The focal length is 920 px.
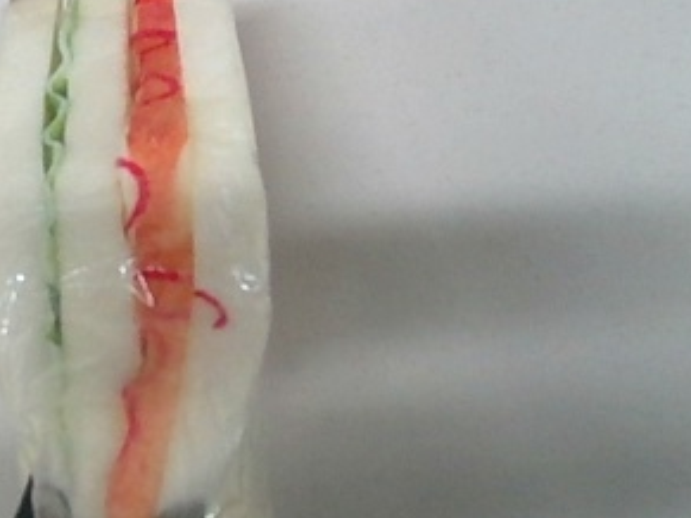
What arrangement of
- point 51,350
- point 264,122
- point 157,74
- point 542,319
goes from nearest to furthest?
point 51,350
point 157,74
point 264,122
point 542,319

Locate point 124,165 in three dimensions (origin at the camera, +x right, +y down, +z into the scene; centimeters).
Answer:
(-3.9, -1.7, 15.9)

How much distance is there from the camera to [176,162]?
0.523ft

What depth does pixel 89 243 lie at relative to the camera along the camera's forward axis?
0.15 metres

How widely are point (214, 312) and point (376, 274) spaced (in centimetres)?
10.4

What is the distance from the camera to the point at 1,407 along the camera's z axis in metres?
0.25

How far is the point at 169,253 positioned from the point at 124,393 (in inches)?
0.97

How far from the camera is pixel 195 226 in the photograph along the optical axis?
15.6 centimetres

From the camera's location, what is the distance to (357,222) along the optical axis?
0.25 meters

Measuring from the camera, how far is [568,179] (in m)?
0.26

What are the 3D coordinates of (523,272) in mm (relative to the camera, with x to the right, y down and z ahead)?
(46, 3, 259)

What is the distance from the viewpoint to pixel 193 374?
15.2 cm

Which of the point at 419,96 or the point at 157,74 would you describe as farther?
the point at 419,96

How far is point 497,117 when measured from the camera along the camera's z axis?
249 millimetres

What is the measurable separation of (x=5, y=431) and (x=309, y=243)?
0.327ft

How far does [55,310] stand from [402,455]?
13.9 cm

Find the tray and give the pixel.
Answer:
[566, 17]

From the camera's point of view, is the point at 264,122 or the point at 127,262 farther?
the point at 264,122
